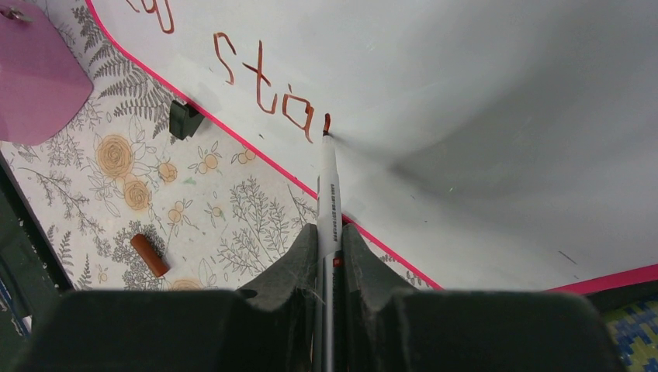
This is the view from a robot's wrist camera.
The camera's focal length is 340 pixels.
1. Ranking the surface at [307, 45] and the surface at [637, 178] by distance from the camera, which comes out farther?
the surface at [307, 45]
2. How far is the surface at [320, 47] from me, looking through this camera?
143 mm
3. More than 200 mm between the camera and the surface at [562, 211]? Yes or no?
no
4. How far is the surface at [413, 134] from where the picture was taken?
147 mm
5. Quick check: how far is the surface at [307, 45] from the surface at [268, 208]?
157 mm
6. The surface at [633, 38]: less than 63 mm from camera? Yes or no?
no
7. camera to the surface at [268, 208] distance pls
276 mm
